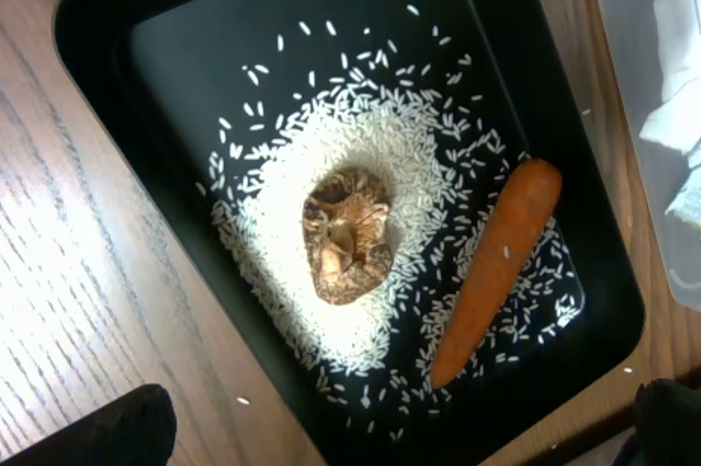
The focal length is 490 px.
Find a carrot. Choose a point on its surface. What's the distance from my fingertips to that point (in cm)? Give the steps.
Where the fingertips would meet: pixel (401, 408), depth ≈ 9.5 cm
Carrot: pixel (532, 189), depth ≈ 25.1 cm
Forward = object depth - fingertip depth = 25.1 - 9.5 = 15.6 cm
Right of the fingertips ≈ 6.5 cm
Down from the fingertips ≈ -5.7 cm
Total distance = √(forward² + right² + down²) = √(15.6² + 6.5² + (-5.7)²) = 17.8 cm
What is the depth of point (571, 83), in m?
0.279
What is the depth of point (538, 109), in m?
0.255
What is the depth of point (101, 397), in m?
0.232
